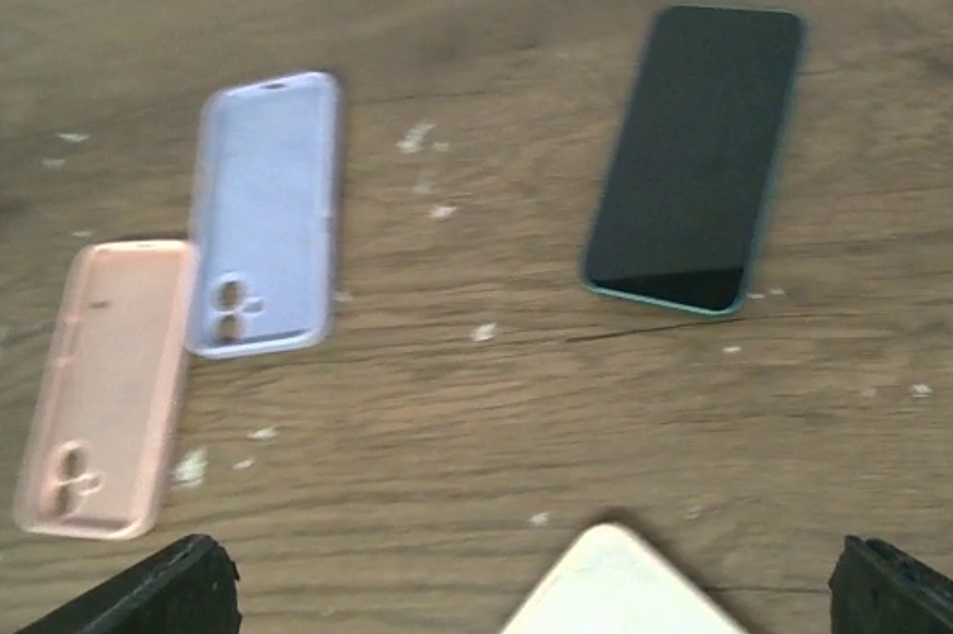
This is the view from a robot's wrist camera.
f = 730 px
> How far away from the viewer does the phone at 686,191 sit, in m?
Estimated at 0.311 meters.
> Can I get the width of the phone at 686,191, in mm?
My estimate is 70 millimeters.
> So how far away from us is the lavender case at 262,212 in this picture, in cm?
The camera is 37.7 centimeters from the lavender case at 262,212.
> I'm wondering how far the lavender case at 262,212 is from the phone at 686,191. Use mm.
Around 217 millimeters, point to point.
